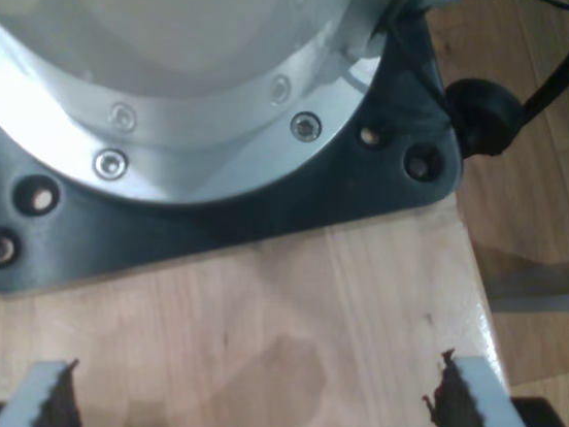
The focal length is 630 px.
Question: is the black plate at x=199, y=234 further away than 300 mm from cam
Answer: no

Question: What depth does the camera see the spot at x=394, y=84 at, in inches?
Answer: approx. 7.5 in

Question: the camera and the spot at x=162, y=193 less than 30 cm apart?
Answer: yes

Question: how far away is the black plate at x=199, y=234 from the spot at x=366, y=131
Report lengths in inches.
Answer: approx. 2.3 in

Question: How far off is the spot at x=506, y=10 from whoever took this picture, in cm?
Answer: approx. 103.9 cm

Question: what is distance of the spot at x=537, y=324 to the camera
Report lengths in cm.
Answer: approx. 92.1 cm

